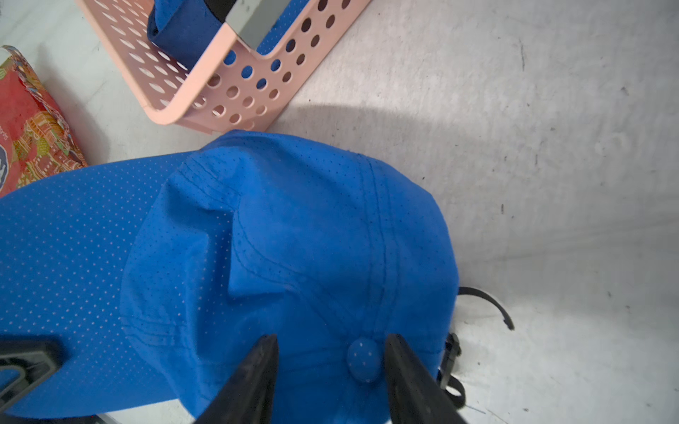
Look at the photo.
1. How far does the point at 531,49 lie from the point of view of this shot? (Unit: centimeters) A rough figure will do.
Roughly 14 centimeters from the viewpoint.
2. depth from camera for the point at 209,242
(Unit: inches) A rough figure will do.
About 4 inches.
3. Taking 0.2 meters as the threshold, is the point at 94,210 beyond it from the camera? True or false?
false
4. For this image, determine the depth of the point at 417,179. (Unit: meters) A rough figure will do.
The point at 417,179 sits about 0.16 meters away.
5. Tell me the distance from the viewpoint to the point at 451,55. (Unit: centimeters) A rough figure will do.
The depth is 16 centimeters.
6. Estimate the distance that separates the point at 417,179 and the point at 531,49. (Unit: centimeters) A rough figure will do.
Just about 10 centimeters.
